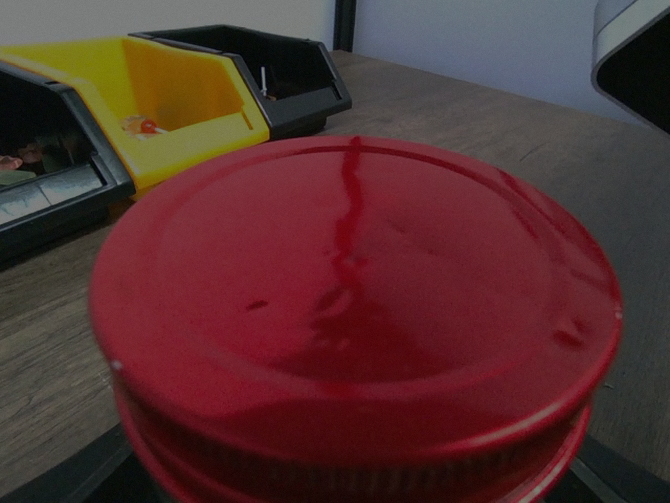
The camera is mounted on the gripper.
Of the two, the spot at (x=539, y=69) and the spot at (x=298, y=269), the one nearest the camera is the spot at (x=298, y=269).
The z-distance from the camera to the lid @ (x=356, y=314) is 5.0 cm.
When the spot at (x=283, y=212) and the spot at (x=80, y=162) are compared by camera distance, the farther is the spot at (x=80, y=162).
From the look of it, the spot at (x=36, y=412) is 14.5 cm from the camera.
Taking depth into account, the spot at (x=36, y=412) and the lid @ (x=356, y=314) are 15.3 cm apart.
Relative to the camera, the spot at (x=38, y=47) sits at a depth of 34.3 cm.
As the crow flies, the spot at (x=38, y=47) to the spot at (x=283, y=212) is 40.9 cm.
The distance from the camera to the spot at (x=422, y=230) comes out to 6.2 cm.
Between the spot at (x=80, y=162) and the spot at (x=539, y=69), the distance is 61.1 cm.
